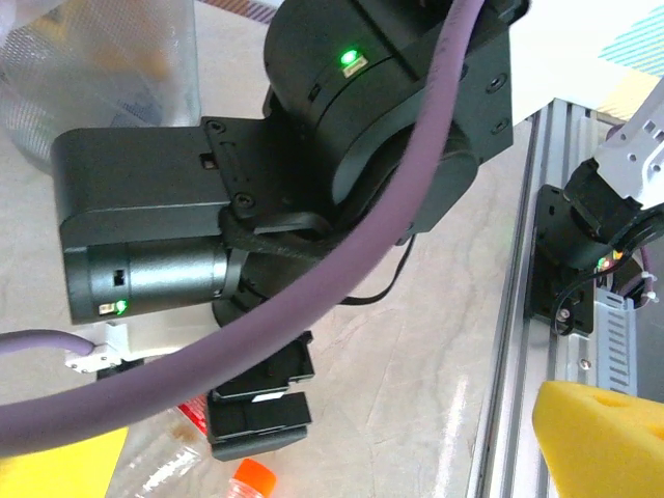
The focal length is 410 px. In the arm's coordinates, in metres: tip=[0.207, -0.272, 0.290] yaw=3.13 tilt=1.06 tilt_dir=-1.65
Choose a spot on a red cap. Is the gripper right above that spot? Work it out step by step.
Red cap: at (254, 474)
Spot straight below the gripper: (286, 492)
Offset right in the image ≈ -0.025 m
Offset up in the image ≈ 0.010 m
Image right, in the arm's axes = (cos(yaw), sin(yaw)) = (cos(3.13), sin(3.13)) = (-1.000, 0.012)
Image up, in the arm's axes = (-sin(yaw), cos(yaw)) = (-0.012, -1.000)
Move = offset right × image right + offset up × image up = -0.025 × (-1.000, 0.012) + 0.010 × (-0.012, -1.000) = (0.025, -0.010) m
Goal = tip + move = (0.207, -0.272) + (0.025, -0.010) = (0.232, -0.282) m
Length of the move = √(0.025² + (-0.010)²) = 0.027 m
Lined up (within 0.02 m)? 0.027 ≥ 0.02, so no
